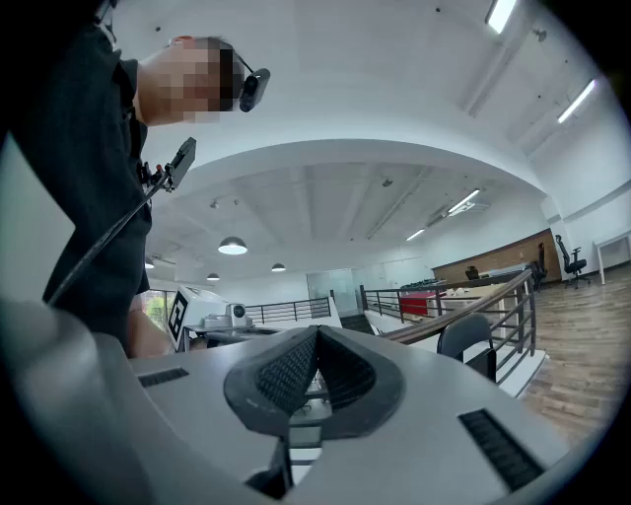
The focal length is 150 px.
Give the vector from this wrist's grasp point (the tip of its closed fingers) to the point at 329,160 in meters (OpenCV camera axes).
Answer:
(0.096, -0.763, 0.911)

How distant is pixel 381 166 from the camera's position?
9.128ft

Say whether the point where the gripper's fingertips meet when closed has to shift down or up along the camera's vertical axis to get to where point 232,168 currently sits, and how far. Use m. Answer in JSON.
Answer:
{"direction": "up", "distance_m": 0.695}

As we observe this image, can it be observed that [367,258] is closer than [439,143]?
No

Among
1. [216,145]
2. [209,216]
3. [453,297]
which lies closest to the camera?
[216,145]

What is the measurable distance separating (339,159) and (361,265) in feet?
20.295

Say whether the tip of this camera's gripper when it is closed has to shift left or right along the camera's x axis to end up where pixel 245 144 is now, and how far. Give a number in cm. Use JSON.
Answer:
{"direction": "left", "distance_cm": 49.1}

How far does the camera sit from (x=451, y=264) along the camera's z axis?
16.932ft

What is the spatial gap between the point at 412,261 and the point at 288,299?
20.764 feet

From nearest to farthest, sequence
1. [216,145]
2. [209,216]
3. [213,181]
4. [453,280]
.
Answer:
[216,145], [213,181], [209,216], [453,280]

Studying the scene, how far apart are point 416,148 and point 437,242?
22.673ft

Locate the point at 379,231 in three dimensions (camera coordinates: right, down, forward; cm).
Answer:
(257.0, -94.6, 596.0)

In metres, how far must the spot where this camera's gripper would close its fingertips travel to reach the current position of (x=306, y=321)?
6.749

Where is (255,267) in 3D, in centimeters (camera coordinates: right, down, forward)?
(-286.1, 64.8, 651.6)

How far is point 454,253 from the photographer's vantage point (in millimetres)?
4936

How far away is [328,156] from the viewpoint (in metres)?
0.979

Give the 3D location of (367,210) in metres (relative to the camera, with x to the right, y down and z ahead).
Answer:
(1.575, -1.384, 4.528)

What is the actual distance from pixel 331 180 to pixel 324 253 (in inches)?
158.52

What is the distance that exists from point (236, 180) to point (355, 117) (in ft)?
9.212

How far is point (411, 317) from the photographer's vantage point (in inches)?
128.00

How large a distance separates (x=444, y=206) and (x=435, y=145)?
4756 mm

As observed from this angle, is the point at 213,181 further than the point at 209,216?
No

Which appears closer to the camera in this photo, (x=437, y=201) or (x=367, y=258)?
(x=437, y=201)

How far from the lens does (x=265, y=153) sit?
0.881 metres

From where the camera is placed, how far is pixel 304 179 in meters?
3.062

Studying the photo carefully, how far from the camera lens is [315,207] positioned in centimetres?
418.2

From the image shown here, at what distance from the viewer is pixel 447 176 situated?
2822mm
